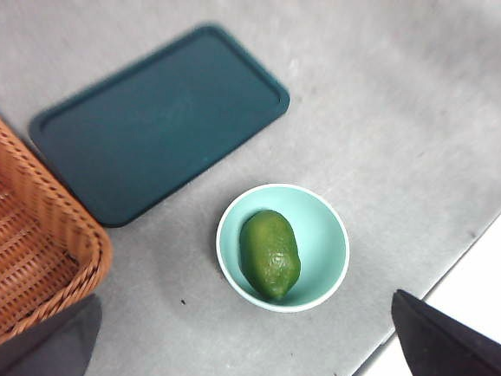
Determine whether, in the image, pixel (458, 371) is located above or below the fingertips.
below
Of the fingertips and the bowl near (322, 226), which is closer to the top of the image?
the bowl near (322, 226)
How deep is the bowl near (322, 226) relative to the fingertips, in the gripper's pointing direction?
0.246 metres
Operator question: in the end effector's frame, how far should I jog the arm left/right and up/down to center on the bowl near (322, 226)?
right: 0.070 metres; down: 0.079 metres
